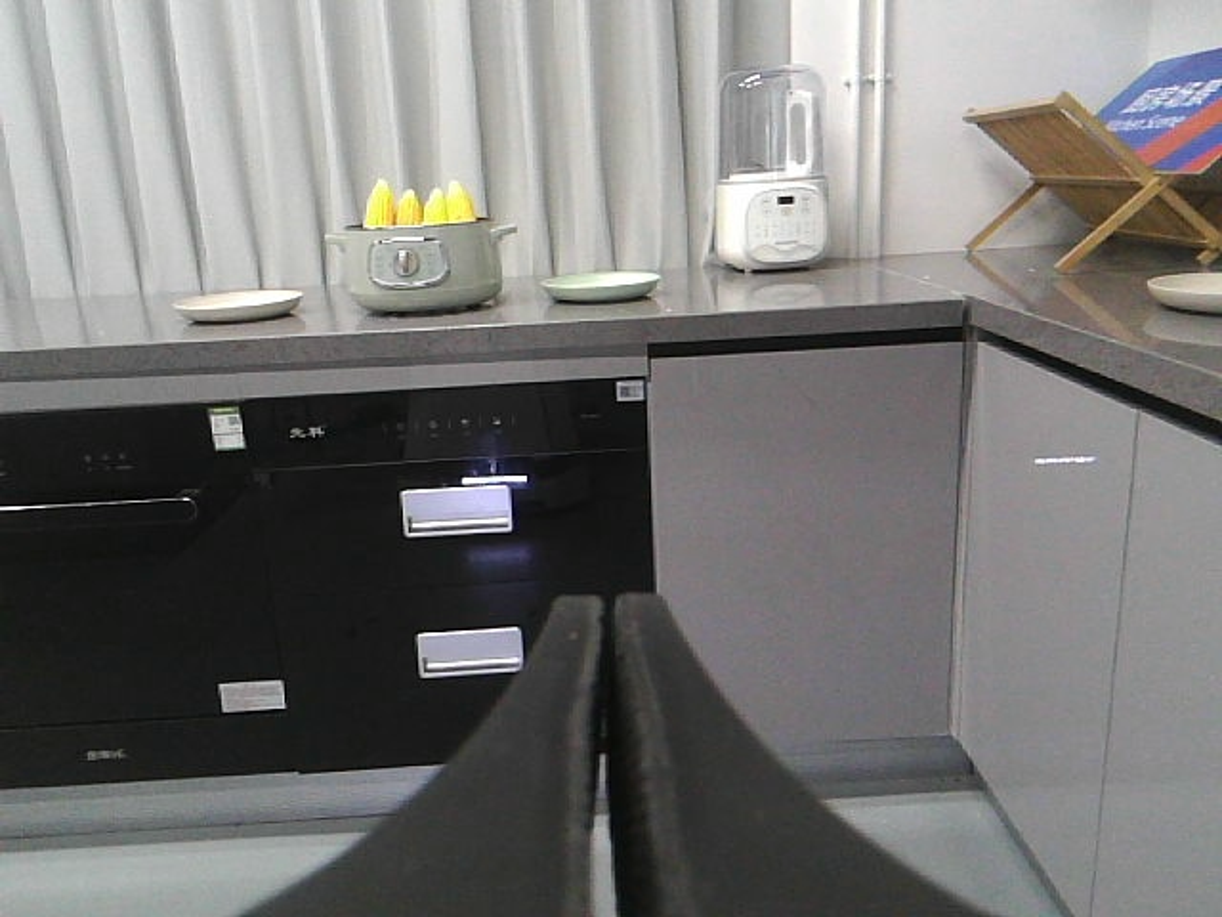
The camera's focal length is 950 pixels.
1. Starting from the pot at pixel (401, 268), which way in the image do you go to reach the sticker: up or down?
down
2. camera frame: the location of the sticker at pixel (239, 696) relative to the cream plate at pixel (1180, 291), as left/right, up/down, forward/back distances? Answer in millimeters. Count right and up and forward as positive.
-1233, -574, +383
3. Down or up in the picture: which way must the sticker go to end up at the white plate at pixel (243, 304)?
up
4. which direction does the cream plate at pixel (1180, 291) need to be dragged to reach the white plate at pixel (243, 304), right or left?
left
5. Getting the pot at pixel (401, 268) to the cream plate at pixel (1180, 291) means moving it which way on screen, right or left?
right
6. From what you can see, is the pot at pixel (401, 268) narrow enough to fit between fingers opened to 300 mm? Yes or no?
yes
